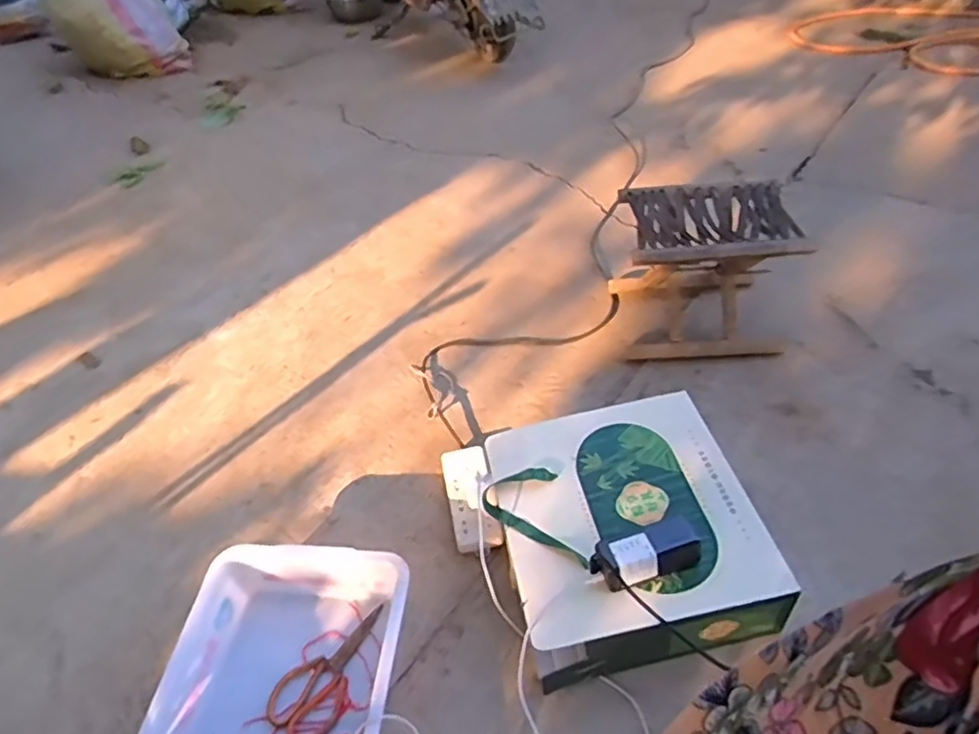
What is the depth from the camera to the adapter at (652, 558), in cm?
85.9
